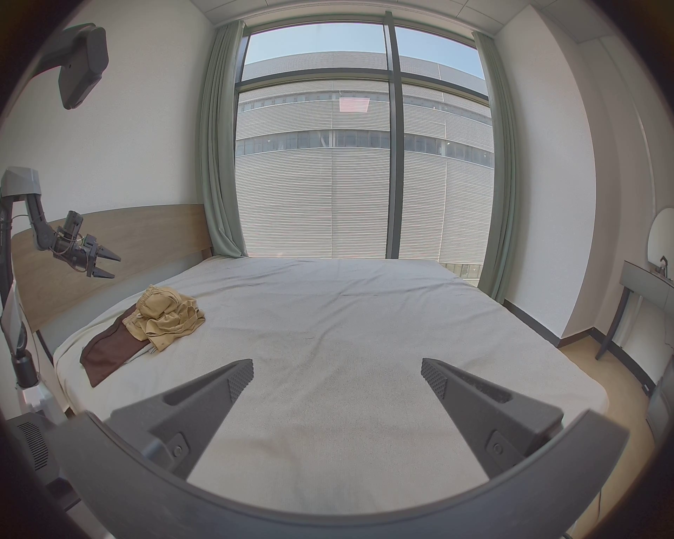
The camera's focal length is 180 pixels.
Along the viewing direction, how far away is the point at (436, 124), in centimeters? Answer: I'd say 117 cm.
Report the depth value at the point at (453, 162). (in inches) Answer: Its depth is about 49 in.
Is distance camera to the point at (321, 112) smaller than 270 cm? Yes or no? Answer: Yes.
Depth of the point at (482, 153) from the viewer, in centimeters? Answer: Approximately 118 cm.
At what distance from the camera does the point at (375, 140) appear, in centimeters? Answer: Maybe 132 cm.
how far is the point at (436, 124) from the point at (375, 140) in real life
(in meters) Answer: 0.56 m
